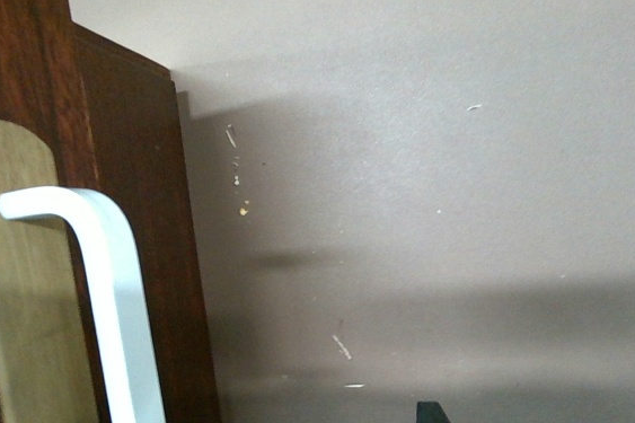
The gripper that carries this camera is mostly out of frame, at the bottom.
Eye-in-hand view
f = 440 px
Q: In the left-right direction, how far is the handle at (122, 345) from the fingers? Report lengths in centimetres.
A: Left: 3.9cm.
